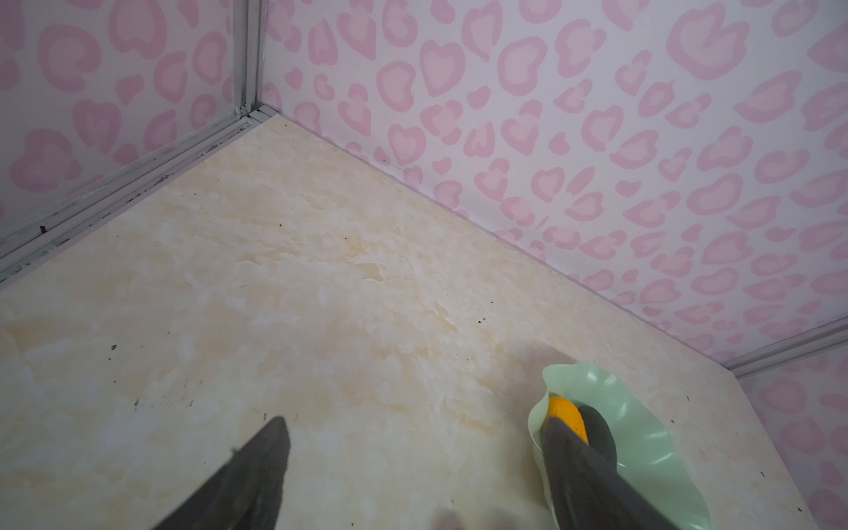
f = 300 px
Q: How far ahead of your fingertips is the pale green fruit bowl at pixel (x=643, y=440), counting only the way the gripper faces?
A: ~178 millimeters
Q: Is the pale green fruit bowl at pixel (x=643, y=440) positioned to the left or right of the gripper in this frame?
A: Right
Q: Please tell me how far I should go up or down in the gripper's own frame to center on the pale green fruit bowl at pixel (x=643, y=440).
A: 268 millimeters down
